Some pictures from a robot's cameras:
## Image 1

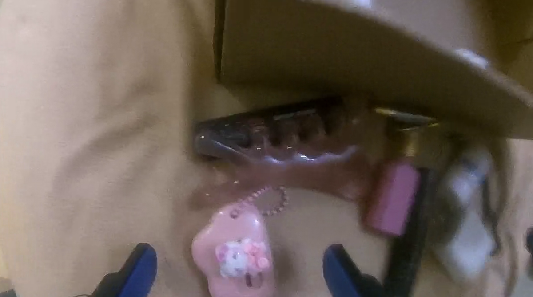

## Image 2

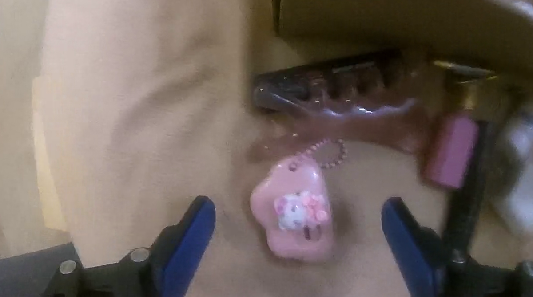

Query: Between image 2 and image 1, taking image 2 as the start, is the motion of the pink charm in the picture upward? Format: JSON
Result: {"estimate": "no"}
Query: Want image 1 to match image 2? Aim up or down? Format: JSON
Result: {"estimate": "down"}
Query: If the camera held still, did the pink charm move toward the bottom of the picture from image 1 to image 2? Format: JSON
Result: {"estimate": "no"}
